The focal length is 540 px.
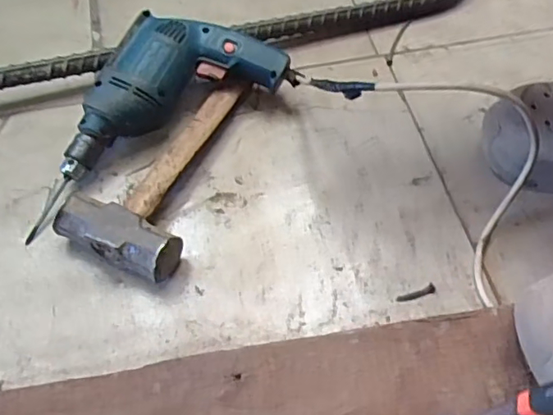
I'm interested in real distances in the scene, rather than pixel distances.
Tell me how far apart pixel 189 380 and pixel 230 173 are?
0.26 meters

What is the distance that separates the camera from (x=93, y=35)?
71.2cm

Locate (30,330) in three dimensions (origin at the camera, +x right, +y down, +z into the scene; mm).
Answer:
(-227, 114, 503)

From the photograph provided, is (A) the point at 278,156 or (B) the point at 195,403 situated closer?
(B) the point at 195,403

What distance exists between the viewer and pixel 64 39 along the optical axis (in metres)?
0.71

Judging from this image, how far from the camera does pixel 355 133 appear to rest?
633 mm

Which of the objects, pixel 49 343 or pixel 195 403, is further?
pixel 49 343

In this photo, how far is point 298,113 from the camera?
64.1 centimetres

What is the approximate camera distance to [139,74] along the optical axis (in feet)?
1.89

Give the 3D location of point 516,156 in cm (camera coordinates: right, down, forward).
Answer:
(24.5, -5.2, 55.5)

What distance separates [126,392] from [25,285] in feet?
0.65

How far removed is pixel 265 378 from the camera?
398 millimetres

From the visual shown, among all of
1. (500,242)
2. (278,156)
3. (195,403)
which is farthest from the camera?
(278,156)

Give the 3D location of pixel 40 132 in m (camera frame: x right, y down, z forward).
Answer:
(-0.274, -0.087, 0.632)

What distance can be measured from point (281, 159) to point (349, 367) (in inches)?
10.63

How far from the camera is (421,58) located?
2.298ft

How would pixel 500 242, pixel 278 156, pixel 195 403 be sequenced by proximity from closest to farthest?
pixel 195 403
pixel 500 242
pixel 278 156

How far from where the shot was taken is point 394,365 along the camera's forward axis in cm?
40.7

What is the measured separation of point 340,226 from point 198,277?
0.15 m

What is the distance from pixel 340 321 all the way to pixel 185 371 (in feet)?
0.56

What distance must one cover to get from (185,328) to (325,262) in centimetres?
14.9

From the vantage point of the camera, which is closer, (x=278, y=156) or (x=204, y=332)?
(x=204, y=332)

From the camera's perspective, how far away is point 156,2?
75.8 centimetres
